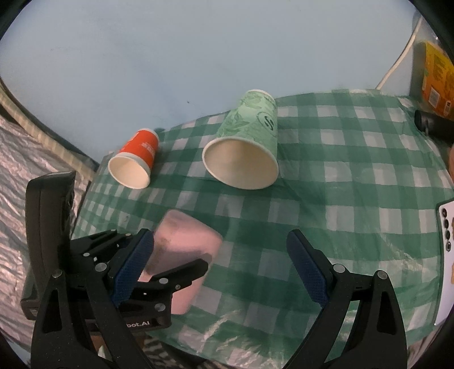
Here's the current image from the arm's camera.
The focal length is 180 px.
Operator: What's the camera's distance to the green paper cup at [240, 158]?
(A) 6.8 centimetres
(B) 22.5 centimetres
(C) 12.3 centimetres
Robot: B
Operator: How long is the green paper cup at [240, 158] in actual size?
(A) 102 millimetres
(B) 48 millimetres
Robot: A
